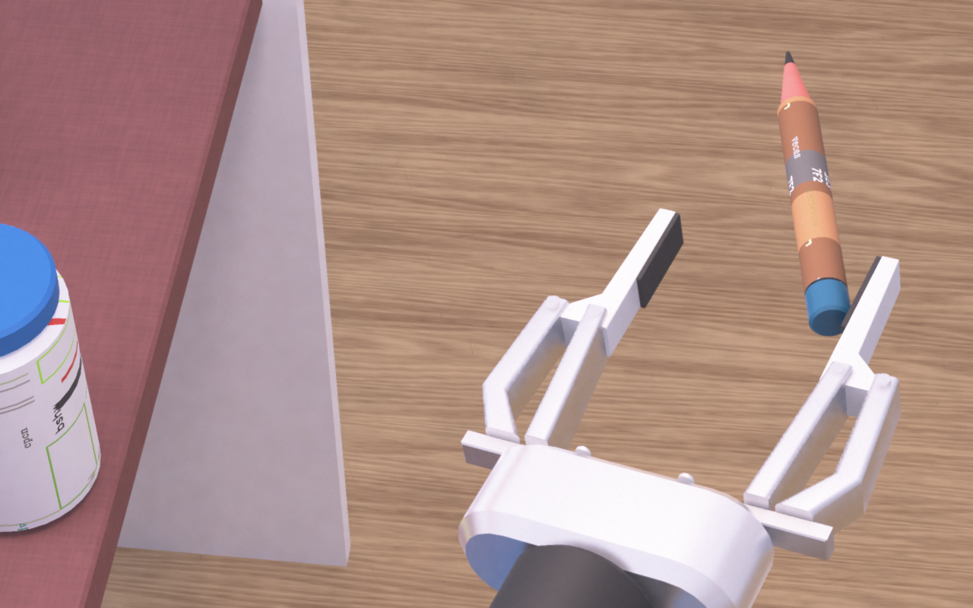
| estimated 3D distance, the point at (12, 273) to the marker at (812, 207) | 15.5 in |
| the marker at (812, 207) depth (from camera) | 31.8 in |
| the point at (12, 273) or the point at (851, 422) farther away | the point at (851, 422) |
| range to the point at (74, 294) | 48.0 in |
